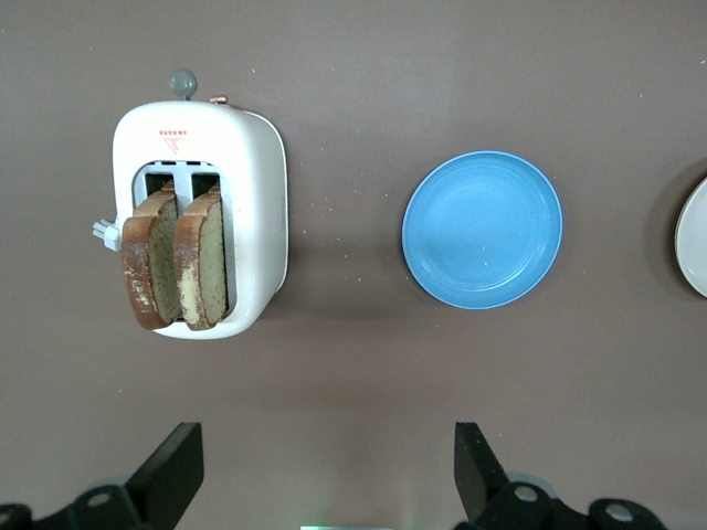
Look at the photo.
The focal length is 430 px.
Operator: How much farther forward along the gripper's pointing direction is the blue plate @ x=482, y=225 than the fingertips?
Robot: 0.392 m.
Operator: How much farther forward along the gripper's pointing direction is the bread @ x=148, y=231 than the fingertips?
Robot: 0.172 m.
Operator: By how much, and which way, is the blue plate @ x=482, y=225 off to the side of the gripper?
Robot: Roughly 0.169 m right.
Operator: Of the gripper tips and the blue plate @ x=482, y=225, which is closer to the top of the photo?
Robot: The blue plate @ x=482, y=225 is closer to the top edge than the gripper tips.
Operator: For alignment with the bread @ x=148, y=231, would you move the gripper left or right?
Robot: Left!
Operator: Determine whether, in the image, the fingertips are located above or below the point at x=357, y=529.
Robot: In the image, the fingertips are above the point at x=357, y=529.
